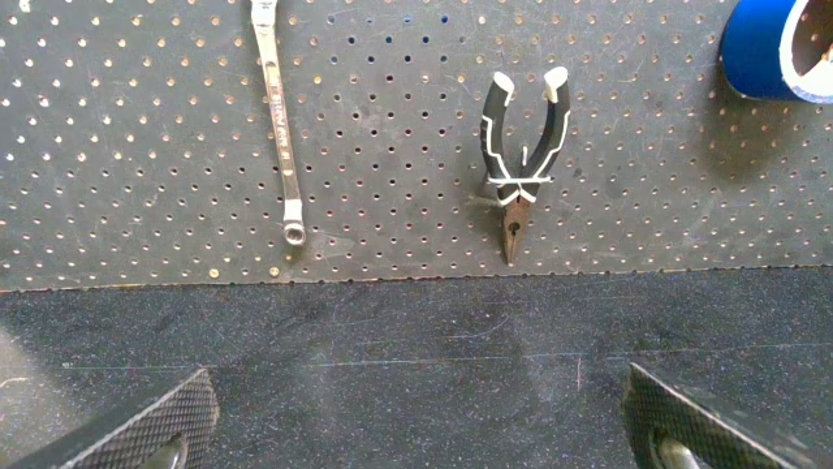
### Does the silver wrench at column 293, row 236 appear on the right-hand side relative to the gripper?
no

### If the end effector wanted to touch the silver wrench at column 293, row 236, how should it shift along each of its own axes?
0.108 meters to the left, 0.080 meters down and 0.231 meters forward

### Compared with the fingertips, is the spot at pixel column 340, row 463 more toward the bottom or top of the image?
bottom

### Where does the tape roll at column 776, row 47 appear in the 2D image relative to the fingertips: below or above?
above

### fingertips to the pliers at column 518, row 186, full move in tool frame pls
0.067 meters to the right, 0.032 meters down and 0.228 meters forward

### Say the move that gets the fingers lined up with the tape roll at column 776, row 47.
0.216 meters to the right and 0.062 meters up

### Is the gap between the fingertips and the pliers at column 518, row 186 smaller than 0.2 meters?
no

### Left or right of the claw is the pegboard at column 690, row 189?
right

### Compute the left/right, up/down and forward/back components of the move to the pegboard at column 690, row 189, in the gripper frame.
0.220 meters to the right, 0.048 meters down and 0.275 meters forward

